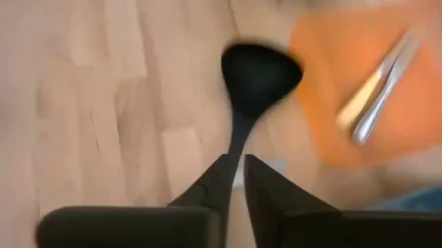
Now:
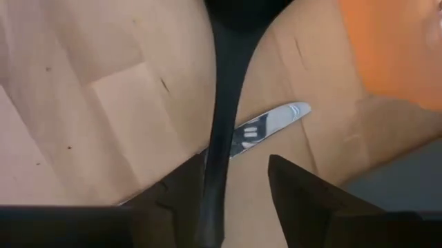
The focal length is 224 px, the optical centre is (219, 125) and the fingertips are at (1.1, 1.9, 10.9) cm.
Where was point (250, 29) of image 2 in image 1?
[252, 114]
